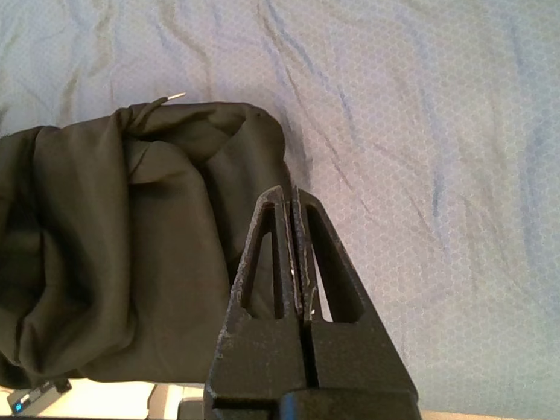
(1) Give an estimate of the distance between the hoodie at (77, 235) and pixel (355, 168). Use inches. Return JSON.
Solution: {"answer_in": 11.1}
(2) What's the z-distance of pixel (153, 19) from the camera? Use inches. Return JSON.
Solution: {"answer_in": 16.7}
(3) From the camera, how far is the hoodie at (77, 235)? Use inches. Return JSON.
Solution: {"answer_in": 14.9}
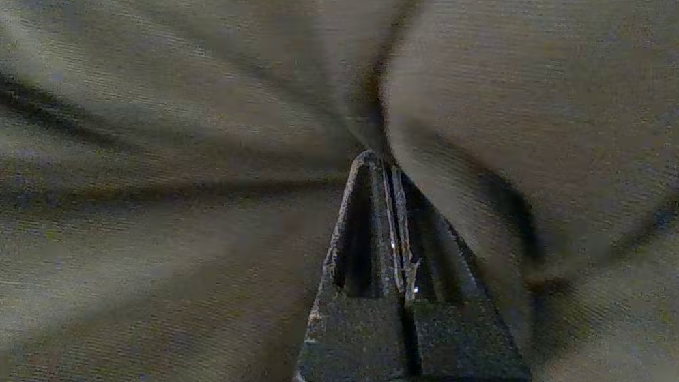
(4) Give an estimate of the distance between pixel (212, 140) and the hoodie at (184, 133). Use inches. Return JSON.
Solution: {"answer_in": 0.3}
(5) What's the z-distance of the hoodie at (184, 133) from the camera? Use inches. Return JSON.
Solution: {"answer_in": 4.8}
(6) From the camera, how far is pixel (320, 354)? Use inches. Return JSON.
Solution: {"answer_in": 2.8}
